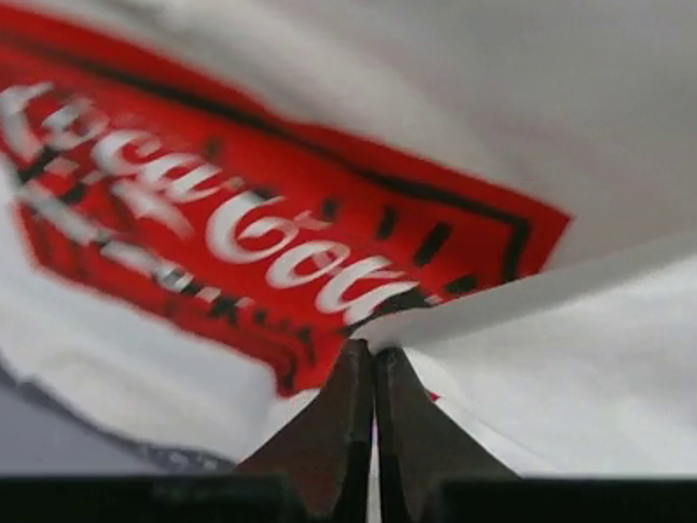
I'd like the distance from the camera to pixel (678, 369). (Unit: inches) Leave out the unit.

10.0

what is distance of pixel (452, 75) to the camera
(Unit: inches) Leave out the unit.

7.9

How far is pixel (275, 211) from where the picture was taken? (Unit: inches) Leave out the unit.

11.3

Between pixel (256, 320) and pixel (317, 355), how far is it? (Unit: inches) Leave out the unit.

1.5

